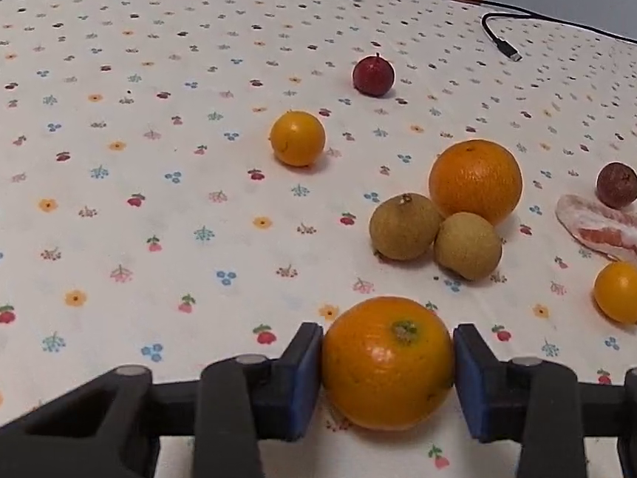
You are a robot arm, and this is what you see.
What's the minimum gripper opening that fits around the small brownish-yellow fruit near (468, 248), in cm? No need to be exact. 3 cm
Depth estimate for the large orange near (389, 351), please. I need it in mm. 133 mm
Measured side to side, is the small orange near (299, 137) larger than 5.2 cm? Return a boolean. False
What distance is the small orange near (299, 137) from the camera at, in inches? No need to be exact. 10 in
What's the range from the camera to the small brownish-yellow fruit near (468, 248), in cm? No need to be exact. 21 cm
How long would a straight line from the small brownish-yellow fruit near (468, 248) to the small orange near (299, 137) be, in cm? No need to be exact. 9 cm
